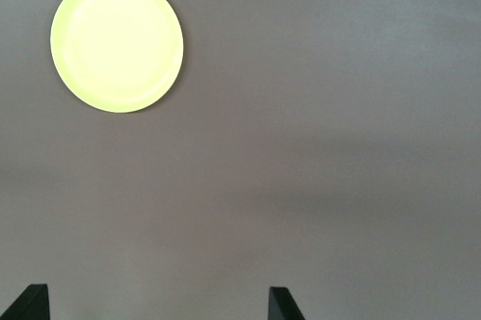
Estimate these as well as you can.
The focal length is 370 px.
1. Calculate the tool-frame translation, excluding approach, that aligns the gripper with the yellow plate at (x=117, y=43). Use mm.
It's 87 millimeters left and 183 millimeters up in the gripper's frame.
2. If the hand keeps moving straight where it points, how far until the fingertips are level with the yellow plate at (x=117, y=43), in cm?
Roughly 40 centimeters.
